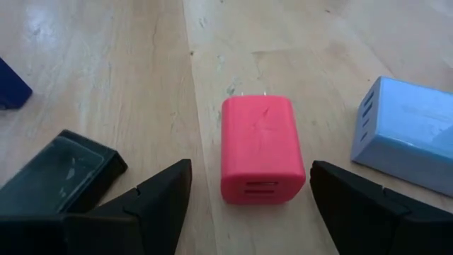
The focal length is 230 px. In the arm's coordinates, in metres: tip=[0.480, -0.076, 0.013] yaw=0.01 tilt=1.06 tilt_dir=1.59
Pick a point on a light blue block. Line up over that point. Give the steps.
Light blue block: pixel (410, 144)
Spot straight below the gripper: (249, 167)
Error right in the image ≈ 0.066 m
Error up in the image ≈ 0.000 m
Image right, in the arm's axes = (cos(yaw), sin(yaw)) = (cos(0.01), sin(0.01)) = (1.000, 0.010)
Image up, in the arm's axes = (-sin(yaw), cos(yaw)) = (-0.010, 1.000)
Move = error right × image right + error up × image up = 0.066 × (1.000, 0.010) + 0.000 × (-0.010, 1.000) = (0.066, 0.001) m
Target = tip + move = (0.480, -0.076) + (0.066, 0.001) = (0.546, -0.075) m
Length of the move = √(0.066² + 0.001²) = 0.066 m
Already lined up (within 0.02 m)? 0.066 ≥ 0.02, so no
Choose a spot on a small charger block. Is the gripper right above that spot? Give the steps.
Small charger block: pixel (263, 148)
Spot straight below the gripper: (249, 167)
Error right in the image ≈ 0.003 m
Error up in the image ≈ -0.007 m, after correcting for the viewing angle (in raw pixels, the point is above the landing spot)
Image right, in the arm's axes = (cos(yaw), sin(yaw)) = (cos(0.01), sin(0.01)) = (1.000, 0.010)
Image up, in the arm's axes = (-sin(yaw), cos(yaw)) = (-0.010, 1.000)
Move = error right × image right + error up × image up = 0.003 × (1.000, 0.010) + (-0.007) × (-0.010, 1.000) = (0.003, -0.007) m
Target = tip + move = (0.480, -0.076) + (0.003, -0.007) = (0.483, -0.083) m
Length of the move = √(0.003² + (-0.007)²) = 0.008 m
Lined up (within 0.02 m)? 0.008 < 0.02, so yes
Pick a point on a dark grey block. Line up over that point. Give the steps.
Dark grey block: pixel (52, 173)
Spot straight below the gripper: (249, 167)
Error right in the image ≈ -0.085 m
Error up in the image ≈ -0.009 m
Image right, in the arm's axes = (cos(yaw), sin(yaw)) = (cos(0.01), sin(0.01)) = (1.000, 0.010)
Image up, in the arm's axes = (-sin(yaw), cos(yaw)) = (-0.010, 1.000)
Move = error right × image right + error up × image up = -0.085 × (1.000, 0.010) + (-0.009) × (-0.010, 1.000) = (-0.085, -0.010) m
Target = tip + move = (0.480, -0.076) + (-0.085, -0.010) = (0.395, -0.086) m
Length of the move = √((-0.085)² + (-0.010)²) = 0.086 m
Already lined up (within 0.02 m)? 0.086 ≥ 0.02, so no
